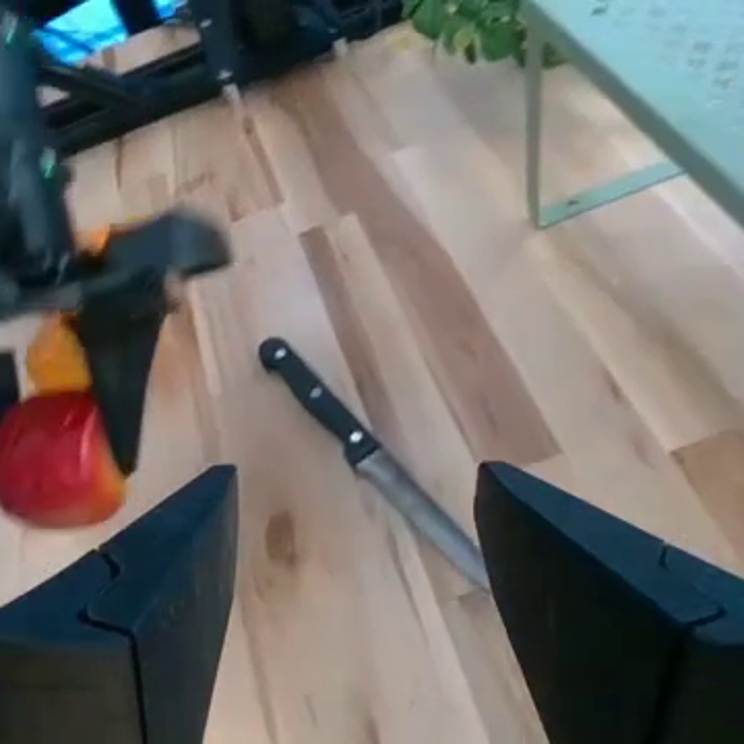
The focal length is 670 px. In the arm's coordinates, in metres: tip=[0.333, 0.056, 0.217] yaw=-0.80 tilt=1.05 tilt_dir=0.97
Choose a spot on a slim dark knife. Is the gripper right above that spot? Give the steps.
Slim dark knife: pixel (377, 466)
Going straight down, the gripper lands at: (502, 730)
Offset right in the image ≈ -0.043 m
Offset up in the image ≈ 0.128 m
Image right, in the arm's axes = (cos(yaw), sin(yaw)) = (cos(-0.80), sin(-0.80)) = (0.697, -0.717)
Image up, in the arm's axes = (-sin(yaw), cos(yaw)) = (0.717, 0.697)
Move = offset right · image right + offset up · image up = -0.043 · (0.697, -0.717) + 0.128 · (0.717, 0.697) = (0.062, 0.120) m
New position = tip + move = (0.333, 0.056) + (0.062, 0.120) = (0.395, 0.176) m
Length of the move = √(0.062² + 0.120²) = 0.135 m
Lined up (within 0.02 m)? 0.135 ≥ 0.02, so no
